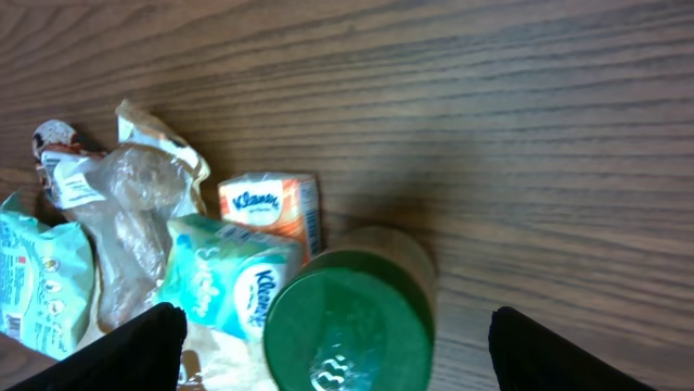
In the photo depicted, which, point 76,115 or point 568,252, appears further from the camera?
point 76,115

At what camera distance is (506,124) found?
18.5 centimetres

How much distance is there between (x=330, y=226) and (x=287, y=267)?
4.9 centimetres

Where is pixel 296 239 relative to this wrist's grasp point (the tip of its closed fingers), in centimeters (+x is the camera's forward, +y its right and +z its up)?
(9.9, -2.6, 1.0)

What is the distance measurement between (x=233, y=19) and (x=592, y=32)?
20.0 centimetres

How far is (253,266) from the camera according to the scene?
0.168 m

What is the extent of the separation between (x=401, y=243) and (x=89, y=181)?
18.3 centimetres

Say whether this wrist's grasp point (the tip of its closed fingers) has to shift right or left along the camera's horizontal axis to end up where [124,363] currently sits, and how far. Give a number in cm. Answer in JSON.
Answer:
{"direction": "left", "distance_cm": 4.4}

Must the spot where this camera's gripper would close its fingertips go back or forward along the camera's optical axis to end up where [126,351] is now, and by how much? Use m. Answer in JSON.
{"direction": "back", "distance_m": 0.024}

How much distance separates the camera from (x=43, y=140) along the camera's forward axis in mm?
234

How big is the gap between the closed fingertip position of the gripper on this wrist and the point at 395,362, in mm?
44

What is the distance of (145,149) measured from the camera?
0.207 meters

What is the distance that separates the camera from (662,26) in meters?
0.164

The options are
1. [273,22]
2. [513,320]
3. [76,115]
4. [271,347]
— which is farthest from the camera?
[76,115]

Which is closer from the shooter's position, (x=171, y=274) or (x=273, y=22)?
(x=171, y=274)

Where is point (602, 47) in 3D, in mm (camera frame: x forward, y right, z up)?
(170, 126, 72)

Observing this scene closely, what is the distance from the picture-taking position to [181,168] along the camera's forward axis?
21.1 cm

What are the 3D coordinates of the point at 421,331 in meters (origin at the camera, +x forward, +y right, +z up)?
(0.122, 0.027, -0.048)

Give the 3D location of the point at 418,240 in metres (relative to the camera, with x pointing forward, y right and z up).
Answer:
(0.202, 0.042, -0.027)

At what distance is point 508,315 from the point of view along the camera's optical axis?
87mm

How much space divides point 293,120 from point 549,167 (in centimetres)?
14.5

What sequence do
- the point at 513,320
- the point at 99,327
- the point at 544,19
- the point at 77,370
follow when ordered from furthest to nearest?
1. the point at 99,327
2. the point at 544,19
3. the point at 513,320
4. the point at 77,370

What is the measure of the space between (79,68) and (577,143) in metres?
0.329

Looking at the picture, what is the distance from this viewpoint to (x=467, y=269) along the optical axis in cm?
19.7

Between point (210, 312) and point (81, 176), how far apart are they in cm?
11.3

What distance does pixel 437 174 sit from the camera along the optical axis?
0.196 metres

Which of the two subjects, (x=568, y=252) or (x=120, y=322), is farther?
(x=120, y=322)
